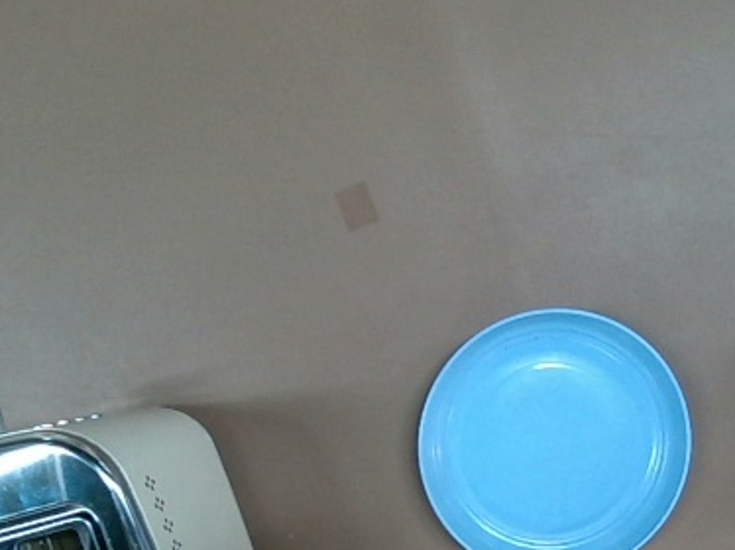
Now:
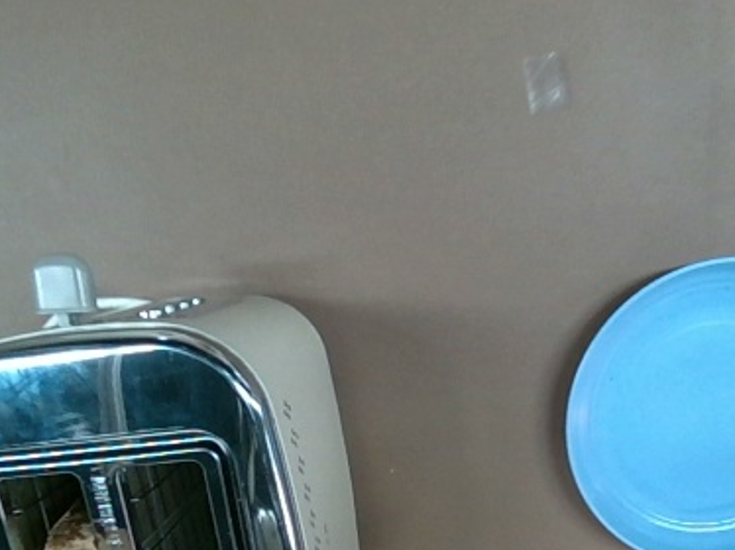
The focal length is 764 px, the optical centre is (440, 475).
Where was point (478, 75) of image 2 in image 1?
[301, 209]
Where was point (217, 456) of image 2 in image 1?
[89, 523]
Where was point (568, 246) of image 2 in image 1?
[399, 327]
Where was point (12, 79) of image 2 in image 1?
out of view
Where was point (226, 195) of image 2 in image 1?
[121, 333]
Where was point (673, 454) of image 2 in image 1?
[523, 483]
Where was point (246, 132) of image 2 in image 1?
[129, 283]
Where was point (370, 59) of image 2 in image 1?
[216, 212]
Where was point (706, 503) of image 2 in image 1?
[562, 522]
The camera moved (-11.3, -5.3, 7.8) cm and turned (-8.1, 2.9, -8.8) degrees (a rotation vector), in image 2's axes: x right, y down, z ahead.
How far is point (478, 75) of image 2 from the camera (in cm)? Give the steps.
In image 1: (301, 209)
Lens distortion: small
Corrected for the turn = (301, 209) rotated by (8.1, -2.9, 8.8) degrees = (305, 55)
Parallax in x = 305 - 478 = -173 px
Pixels from centre = 305 - 440 = -135 px
Depth = (focal length × move right - pixels from centre × move ahead) / parallax = (764 × (-11.3) - (-135) × 7.8) / (-173) = (-8633.2 - (-1053)) / (-173) = -7580.2 / (-173) = 43.8 cm
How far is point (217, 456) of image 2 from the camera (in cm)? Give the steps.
In image 1: (89, 523)
Lens distortion: small
Corrected for the turn = (89, 523) rotated by (8.1, -2.9, 8.8) degrees = (44, 356)
Parallax in x = 44 - 217 = -173 px
Pixels from centre = 44 - 440 = -396 px
Depth = (focal length × move right - pixels from centre × move ahead) / parallax = (764 × (-11.3) - (-396) × 7.8) / (-173) = (-8633.2 - (-3088.8)) / (-173) = -5544.4 / (-173) = 32.0 cm
